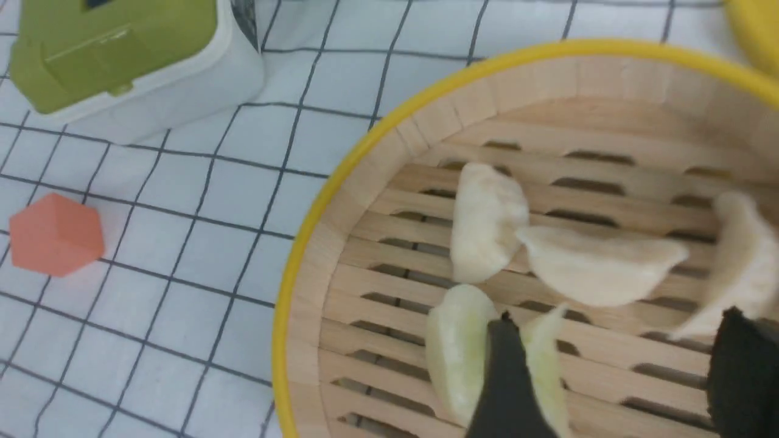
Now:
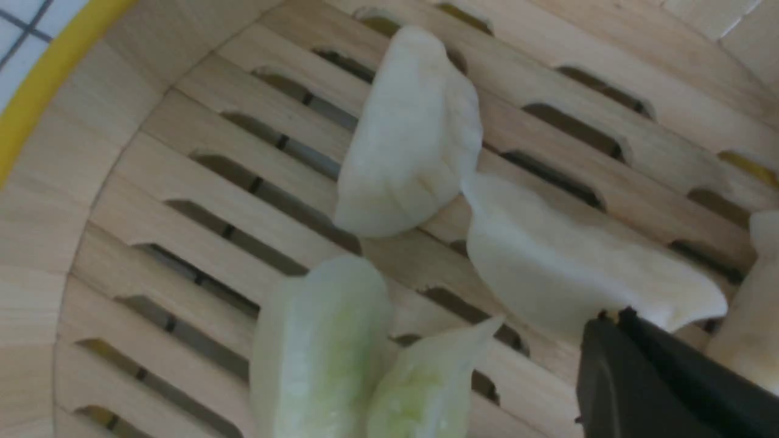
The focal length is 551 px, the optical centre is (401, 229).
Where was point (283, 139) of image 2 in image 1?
[415, 244]
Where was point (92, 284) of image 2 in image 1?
[332, 351]
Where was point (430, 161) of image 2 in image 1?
[498, 227]
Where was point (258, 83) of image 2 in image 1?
[395, 217]
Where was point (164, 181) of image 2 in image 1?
[357, 284]
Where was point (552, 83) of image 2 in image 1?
[565, 164]
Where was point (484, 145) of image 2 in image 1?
[532, 211]
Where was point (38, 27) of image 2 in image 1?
[264, 229]
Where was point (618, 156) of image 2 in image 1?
[619, 193]
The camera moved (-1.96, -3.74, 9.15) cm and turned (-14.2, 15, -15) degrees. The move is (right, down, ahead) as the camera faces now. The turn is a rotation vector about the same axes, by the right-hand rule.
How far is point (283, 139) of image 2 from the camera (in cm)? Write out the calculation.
In image 1: (415, 244)
Lens distortion: small
Corrected for the turn = (415, 244) rotated by (14.2, -15, 15) degrees = (282, 88)
Shift in y = 88 - 139 = -51 px
Pixels from centre = 88 - 229 = -141 px
Depth = (focal length * move down - pixels from centre * move ahead) / shift = (551 * (-3.74) - (-141) * 9.15) / (-51) = (-2060.74 - (-1290.15)) / (-51) = -770.59 / (-51) = 15.1 cm
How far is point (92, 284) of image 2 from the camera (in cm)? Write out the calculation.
In image 1: (332, 351)
Lens distortion: small
Corrected for the turn = (332, 351) rotated by (14.2, -15, 15) degrees = (167, 174)
Shift in y = 174 - 284 = -110 px
Pixels from centre = 174 - 229 = -55 px
Depth = (focal length * move down - pixels from centre * move ahead) / shift = (551 * (-3.74) - (-55) * 9.15) / (-110) = (-2060.74 - (-503.25)) / (-110) = -1557.49 / (-110) = 14.2 cm
